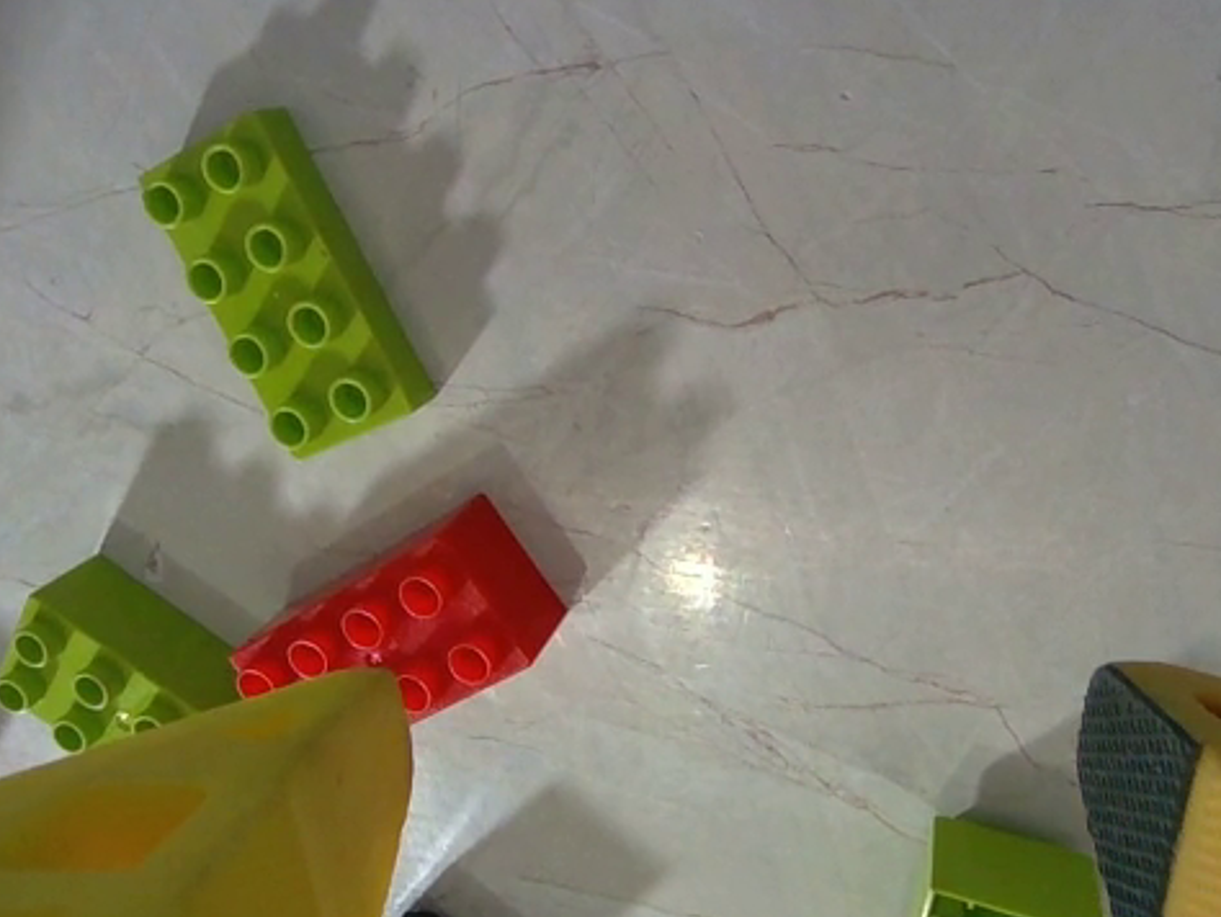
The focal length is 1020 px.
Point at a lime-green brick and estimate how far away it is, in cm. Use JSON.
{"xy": [1008, 892], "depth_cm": 18.5}
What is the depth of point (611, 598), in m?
0.21
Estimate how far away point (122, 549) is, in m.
0.23
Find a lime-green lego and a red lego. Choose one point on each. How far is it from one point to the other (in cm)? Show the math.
Lime-green lego: pixel (240, 202), depth ~ 19.0 cm
Red lego: pixel (452, 609), depth ~ 19.5 cm
Gap in the image plane ~ 8.7 cm
Depth gap = 19.5 - 19.0 = 0.5 cm
Straight-line distance = sqrt(gap in the image plane**2 + depth gap**2) = sqrt(8.7**2 + 0.5**2) = 8.7 cm
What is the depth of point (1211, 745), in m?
0.07
